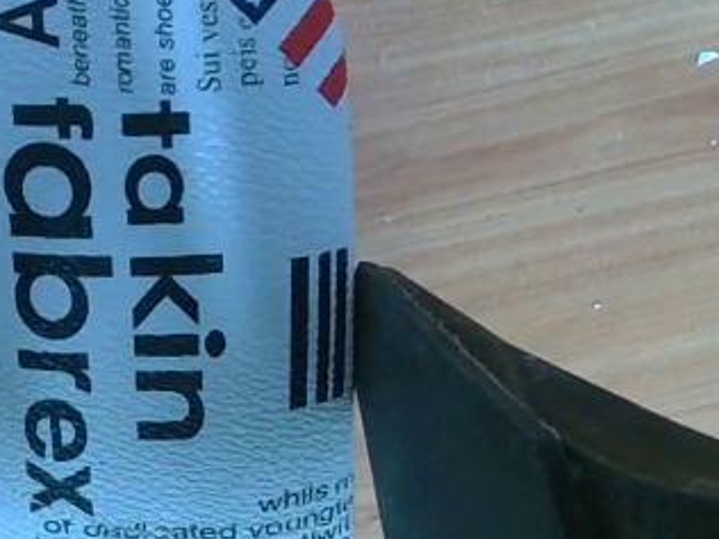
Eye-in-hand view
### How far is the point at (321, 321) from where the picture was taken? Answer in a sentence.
The point at (321, 321) appears at a camera distance of 5.4 in.

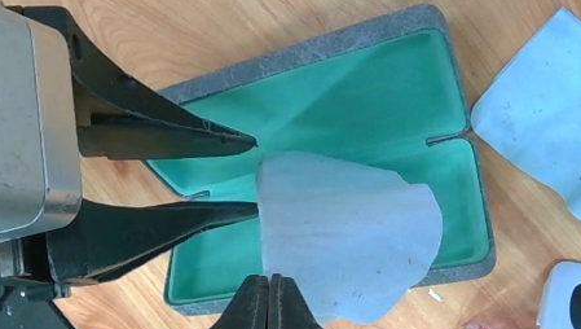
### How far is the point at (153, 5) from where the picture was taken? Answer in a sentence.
The point at (153, 5) appears at a camera distance of 12.4 in.

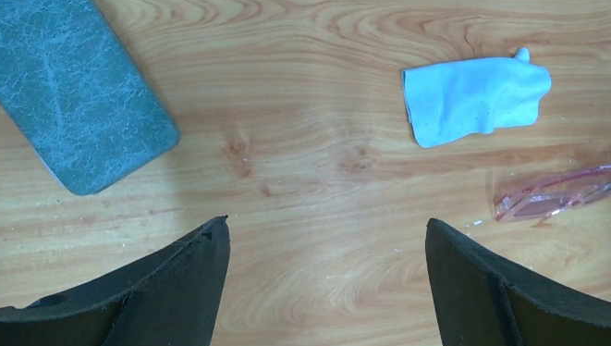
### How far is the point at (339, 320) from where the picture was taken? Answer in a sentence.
The point at (339, 320) appears at a camera distance of 12.2 in.

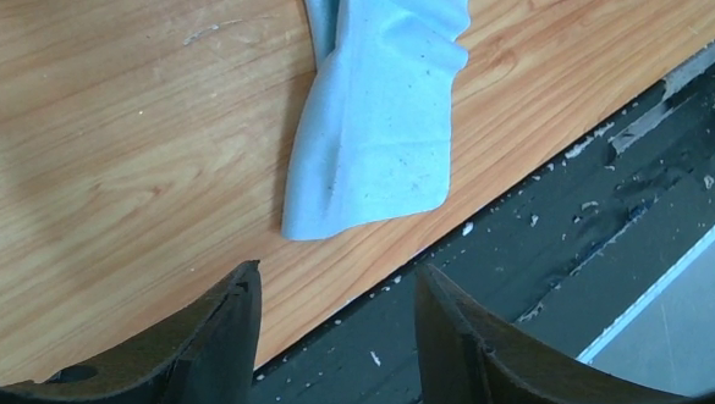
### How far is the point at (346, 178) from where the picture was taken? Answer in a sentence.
The point at (346, 178) appears at a camera distance of 7.9 in.

